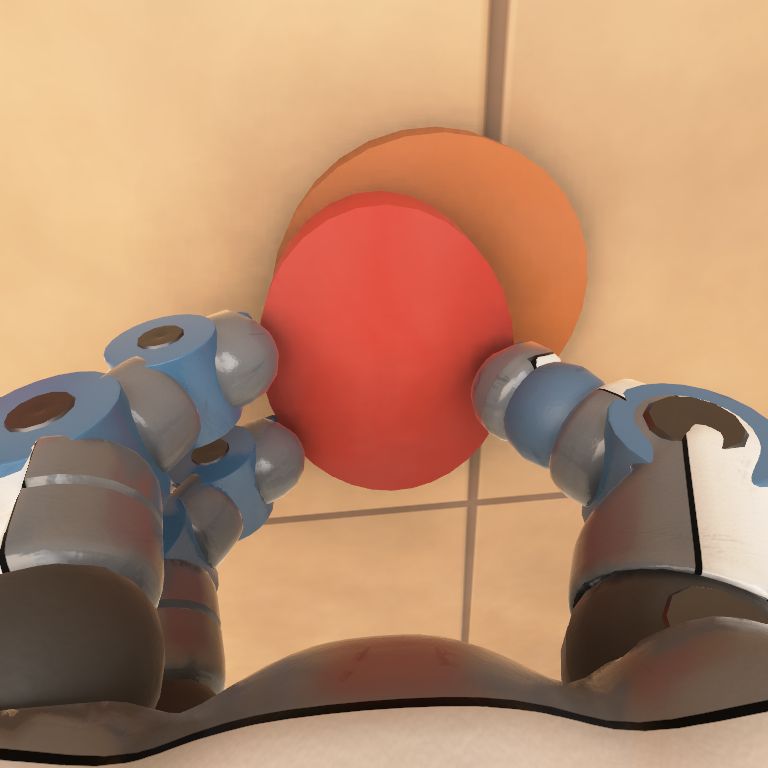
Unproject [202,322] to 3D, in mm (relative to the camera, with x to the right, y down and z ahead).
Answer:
(-38, -13, 92)

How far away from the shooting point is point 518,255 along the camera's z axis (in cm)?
12.0

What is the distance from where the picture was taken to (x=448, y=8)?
101 millimetres

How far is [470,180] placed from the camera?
0.109m

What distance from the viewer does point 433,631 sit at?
10.43 inches

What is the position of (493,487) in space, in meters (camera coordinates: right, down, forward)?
(0.048, 0.045, 0.194)

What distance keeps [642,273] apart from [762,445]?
0.085 m

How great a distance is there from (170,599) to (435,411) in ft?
0.248

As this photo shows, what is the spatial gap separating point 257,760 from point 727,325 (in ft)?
0.597

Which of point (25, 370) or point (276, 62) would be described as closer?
point (276, 62)

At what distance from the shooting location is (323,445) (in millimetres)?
128

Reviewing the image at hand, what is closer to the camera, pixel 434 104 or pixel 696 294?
pixel 434 104

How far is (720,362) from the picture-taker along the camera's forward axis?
0.161 metres

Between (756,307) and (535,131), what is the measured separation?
100mm

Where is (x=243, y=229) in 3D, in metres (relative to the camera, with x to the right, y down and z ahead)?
(-0.040, -0.044, 0.126)

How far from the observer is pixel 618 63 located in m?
0.108

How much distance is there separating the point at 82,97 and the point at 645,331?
176 mm

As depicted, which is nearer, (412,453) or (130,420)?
(130,420)

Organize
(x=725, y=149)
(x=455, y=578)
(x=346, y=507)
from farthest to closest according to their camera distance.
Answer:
(x=455, y=578), (x=346, y=507), (x=725, y=149)

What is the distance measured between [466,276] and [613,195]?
0.194 ft

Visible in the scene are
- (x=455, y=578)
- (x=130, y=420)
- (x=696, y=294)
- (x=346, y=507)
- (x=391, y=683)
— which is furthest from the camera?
(x=455, y=578)

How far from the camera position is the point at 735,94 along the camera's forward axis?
11.3 centimetres

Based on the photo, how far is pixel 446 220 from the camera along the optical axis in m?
0.099
